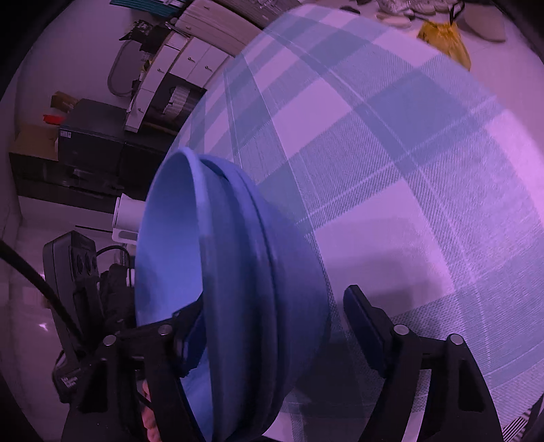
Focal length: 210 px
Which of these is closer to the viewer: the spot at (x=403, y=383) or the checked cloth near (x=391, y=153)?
the spot at (x=403, y=383)
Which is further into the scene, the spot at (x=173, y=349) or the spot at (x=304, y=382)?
the spot at (x=304, y=382)
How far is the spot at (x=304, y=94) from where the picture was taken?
189 mm
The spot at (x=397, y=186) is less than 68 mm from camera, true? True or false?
false
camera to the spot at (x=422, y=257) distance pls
103 mm
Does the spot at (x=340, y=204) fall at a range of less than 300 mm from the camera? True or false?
true
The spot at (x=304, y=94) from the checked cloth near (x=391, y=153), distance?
126 mm
